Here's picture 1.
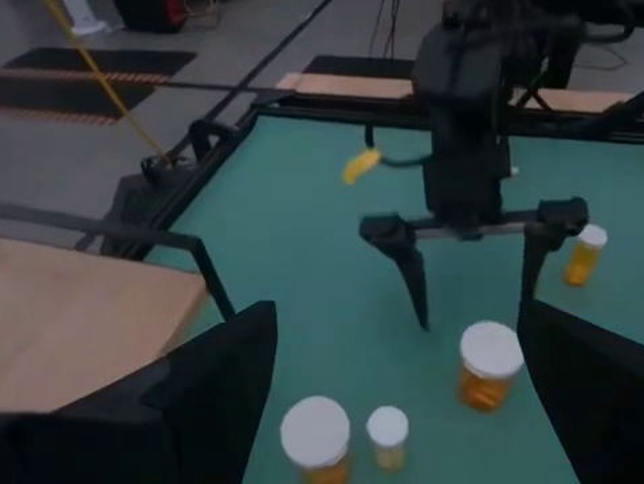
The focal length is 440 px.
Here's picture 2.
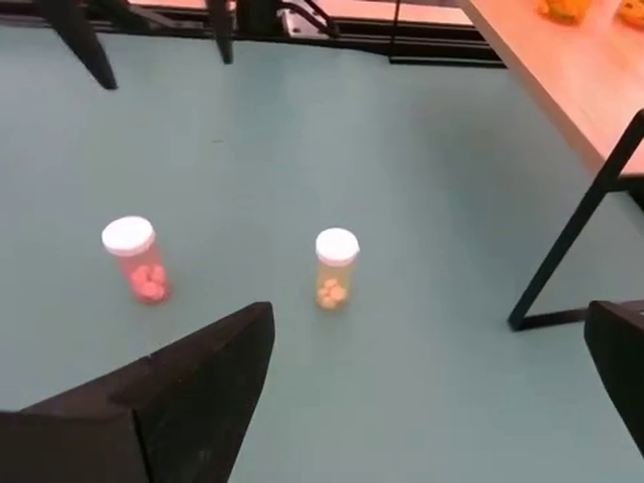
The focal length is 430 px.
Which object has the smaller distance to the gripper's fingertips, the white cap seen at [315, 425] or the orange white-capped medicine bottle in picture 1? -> the white cap
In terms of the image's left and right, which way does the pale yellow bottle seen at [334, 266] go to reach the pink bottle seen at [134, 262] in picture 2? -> left
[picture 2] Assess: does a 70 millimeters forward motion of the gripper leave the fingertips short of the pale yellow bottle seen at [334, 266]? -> yes
